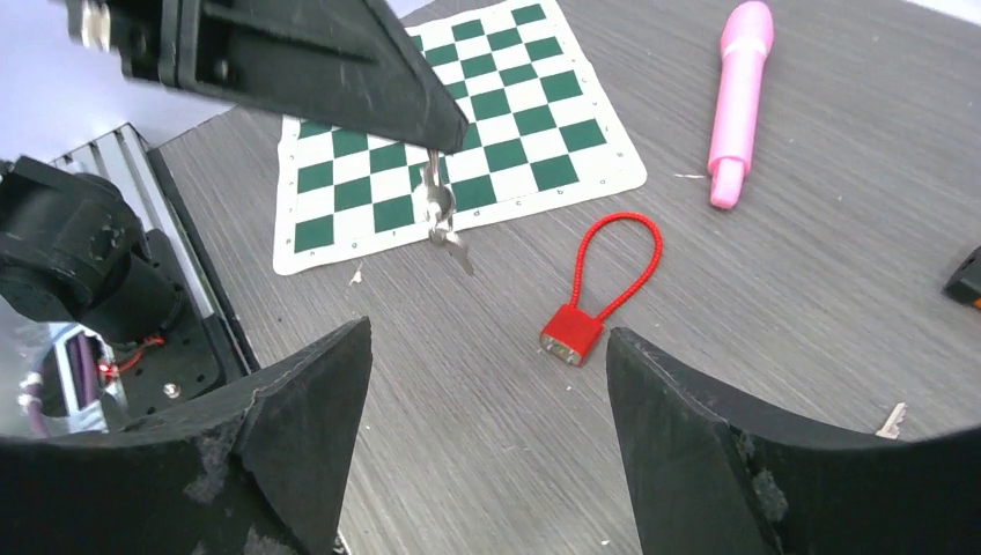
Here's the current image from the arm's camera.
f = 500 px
> If a box is put right beside the small key @ (897, 416) on its right-hand side in the picture, is it horizontally closer to the lock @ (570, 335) than the small key @ (897, 416) is?
no
> Would it be wrong to deny that the lock is to the right of the small key @ (897, 416), from the camera's perspective?
no
